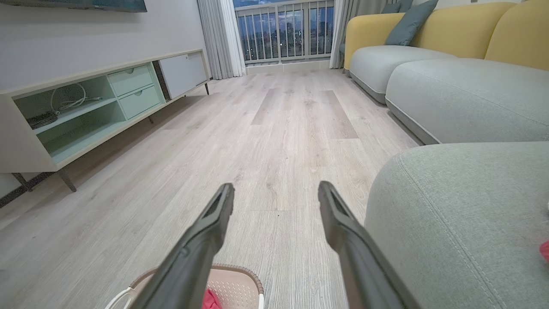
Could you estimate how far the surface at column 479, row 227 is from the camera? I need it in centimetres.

27.5cm.

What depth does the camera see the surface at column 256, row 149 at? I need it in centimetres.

133.4cm.

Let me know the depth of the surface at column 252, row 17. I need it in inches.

145.5in.

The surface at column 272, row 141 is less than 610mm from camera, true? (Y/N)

N.

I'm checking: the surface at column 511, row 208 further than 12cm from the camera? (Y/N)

Y.

